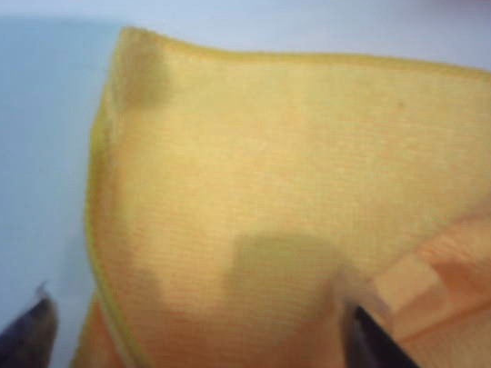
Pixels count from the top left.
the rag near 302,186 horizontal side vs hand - Right.
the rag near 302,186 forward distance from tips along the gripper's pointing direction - 4.4 centimetres.
